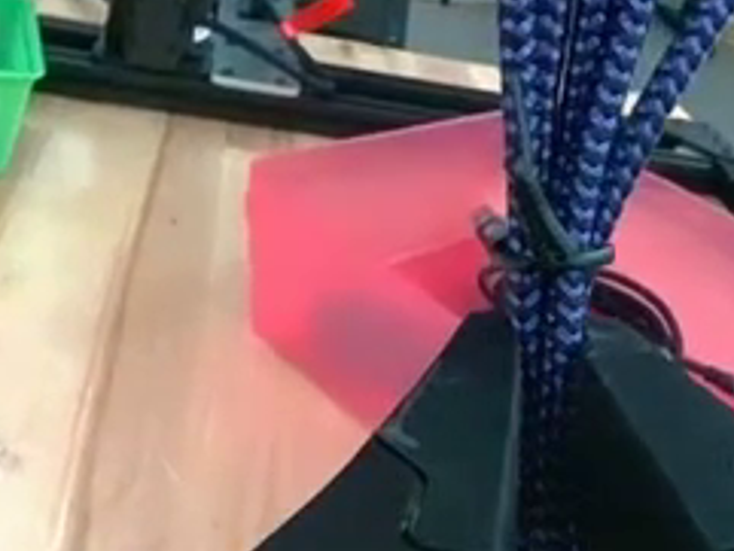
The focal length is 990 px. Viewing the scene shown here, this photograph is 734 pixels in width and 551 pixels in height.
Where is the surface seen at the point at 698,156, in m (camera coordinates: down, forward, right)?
(-0.078, 0.626, 0.217)

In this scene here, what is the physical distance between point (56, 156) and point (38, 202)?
0.048 meters

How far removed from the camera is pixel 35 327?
382 mm

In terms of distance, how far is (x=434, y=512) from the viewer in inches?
2.57

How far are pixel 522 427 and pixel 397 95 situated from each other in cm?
54.3

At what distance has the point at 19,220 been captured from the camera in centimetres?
44.3

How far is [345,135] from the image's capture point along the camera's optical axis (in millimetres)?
584

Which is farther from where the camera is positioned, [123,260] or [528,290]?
[123,260]

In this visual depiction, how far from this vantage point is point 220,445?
0.347m

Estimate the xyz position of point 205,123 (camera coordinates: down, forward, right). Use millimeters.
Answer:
(-87, 565, -90)

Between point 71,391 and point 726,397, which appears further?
point 726,397

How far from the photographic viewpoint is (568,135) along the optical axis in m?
0.094

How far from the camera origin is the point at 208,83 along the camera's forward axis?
0.569 meters

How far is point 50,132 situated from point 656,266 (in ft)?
1.022

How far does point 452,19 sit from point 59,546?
348.3 cm

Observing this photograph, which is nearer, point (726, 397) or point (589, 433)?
point (589, 433)

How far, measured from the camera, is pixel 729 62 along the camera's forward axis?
4149 millimetres
